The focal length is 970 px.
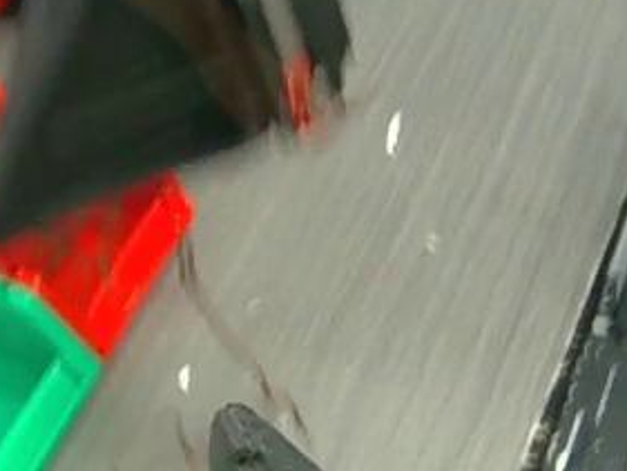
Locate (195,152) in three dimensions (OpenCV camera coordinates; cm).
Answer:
(-3.1, -2.1, 24.8)

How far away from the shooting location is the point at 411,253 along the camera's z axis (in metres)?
0.640

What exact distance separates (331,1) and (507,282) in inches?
17.32

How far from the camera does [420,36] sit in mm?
742

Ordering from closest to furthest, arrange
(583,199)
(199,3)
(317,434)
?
(199,3) → (317,434) → (583,199)

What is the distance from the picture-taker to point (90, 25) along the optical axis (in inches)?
8.50

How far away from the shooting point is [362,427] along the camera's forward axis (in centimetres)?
57.0

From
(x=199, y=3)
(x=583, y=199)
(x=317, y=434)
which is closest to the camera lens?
(x=199, y=3)

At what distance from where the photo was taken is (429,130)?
69.7cm

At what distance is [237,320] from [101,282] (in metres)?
0.087

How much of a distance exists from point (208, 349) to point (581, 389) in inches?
8.54

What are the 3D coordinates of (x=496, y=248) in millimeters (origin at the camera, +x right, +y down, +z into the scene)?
(111, 10, 650)

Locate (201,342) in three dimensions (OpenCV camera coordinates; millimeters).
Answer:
(-68, 65, 585)

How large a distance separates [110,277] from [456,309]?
0.215m

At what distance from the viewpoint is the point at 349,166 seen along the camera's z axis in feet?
2.204

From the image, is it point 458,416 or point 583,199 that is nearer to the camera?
point 458,416

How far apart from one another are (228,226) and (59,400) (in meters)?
0.176

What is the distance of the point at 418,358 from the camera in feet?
1.966

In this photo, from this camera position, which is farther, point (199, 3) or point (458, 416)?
point (458, 416)

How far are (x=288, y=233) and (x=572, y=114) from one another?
0.724 ft

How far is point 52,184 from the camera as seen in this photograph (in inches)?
9.27

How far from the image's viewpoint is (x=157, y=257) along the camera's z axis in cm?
58.1
